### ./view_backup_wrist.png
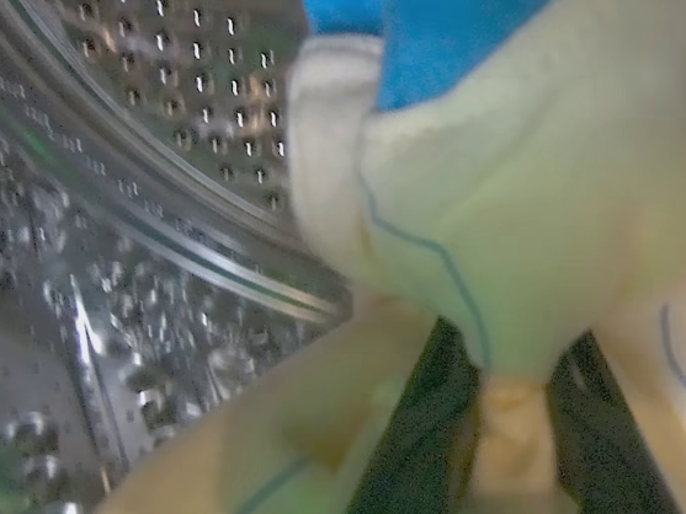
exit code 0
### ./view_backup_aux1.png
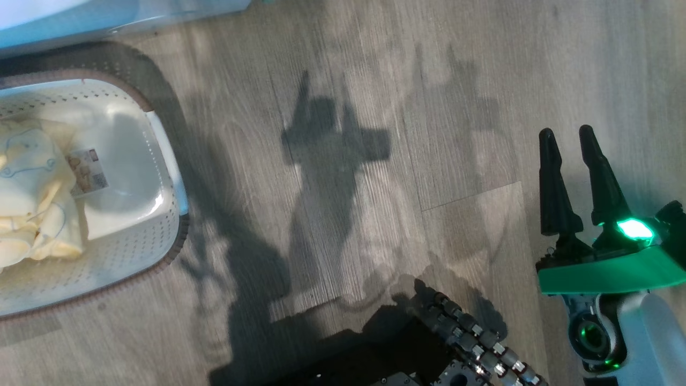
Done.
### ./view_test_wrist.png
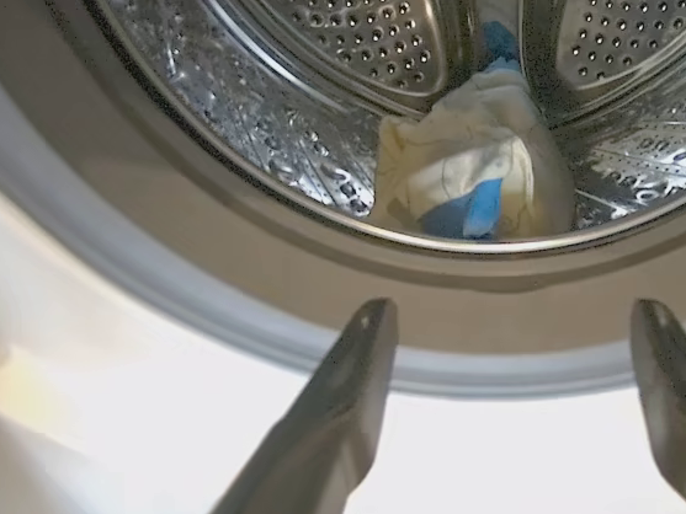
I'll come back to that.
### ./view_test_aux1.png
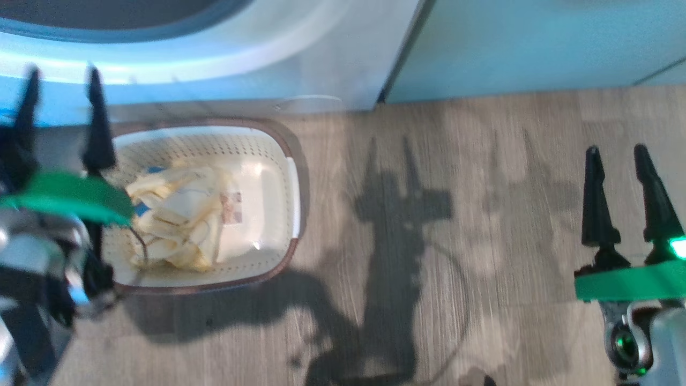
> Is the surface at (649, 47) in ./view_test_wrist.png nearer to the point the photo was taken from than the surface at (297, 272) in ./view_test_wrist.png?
no
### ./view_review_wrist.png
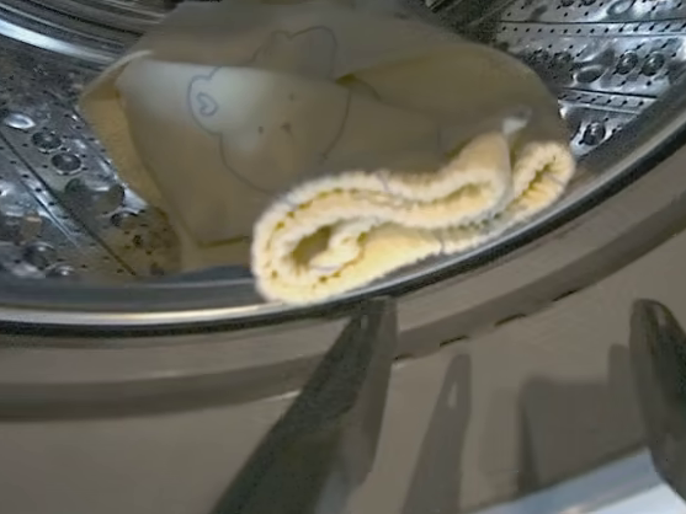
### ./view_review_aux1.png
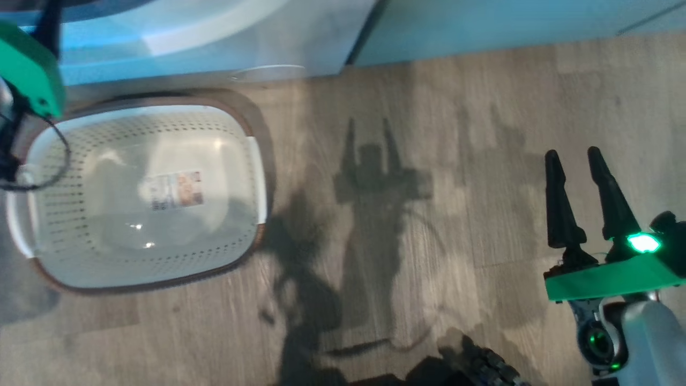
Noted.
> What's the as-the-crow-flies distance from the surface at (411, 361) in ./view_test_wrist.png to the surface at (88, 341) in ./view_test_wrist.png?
about 125 millimeters
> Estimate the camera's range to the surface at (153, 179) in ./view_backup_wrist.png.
about 305 millimeters
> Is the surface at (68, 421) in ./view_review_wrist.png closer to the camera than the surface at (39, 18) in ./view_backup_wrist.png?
yes
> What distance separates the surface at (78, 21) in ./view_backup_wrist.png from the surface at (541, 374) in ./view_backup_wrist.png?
about 285 millimeters
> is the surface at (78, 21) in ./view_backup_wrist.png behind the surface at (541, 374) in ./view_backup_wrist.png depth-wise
yes
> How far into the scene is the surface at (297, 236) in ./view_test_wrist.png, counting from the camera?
about 289 millimeters
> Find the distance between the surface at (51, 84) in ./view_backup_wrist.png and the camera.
about 296 millimeters
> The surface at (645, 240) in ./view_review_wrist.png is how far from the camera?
about 150 millimeters
